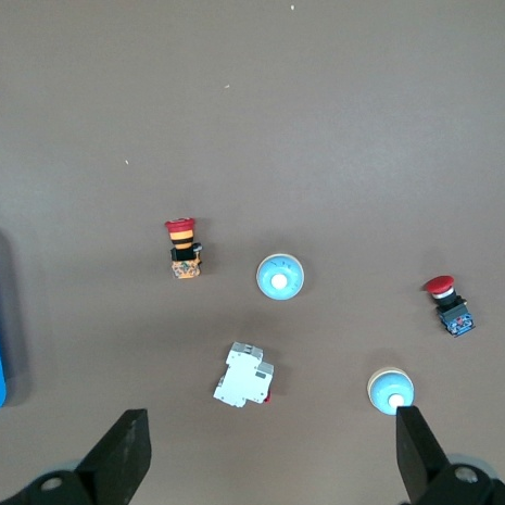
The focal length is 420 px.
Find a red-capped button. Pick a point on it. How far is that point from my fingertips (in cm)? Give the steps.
Where the fingertips would meet: at (272, 415), depth ~ 16.4 cm
Red-capped button: at (441, 285), depth ~ 55.6 cm
Forward = object depth - fingertip depth = 55.6 - 16.4 = 39.2 cm
Right of the fingertips ~ 19.8 cm
Down from the fingertips ~ -3.0 cm
Distance = sqrt(forward**2 + right**2 + down**2) = sqrt(39.2**2 + 19.8**2 + (-3.0)**2) = 44.0 cm
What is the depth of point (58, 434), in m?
0.620
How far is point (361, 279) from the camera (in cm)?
58.4
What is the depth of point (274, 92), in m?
0.545
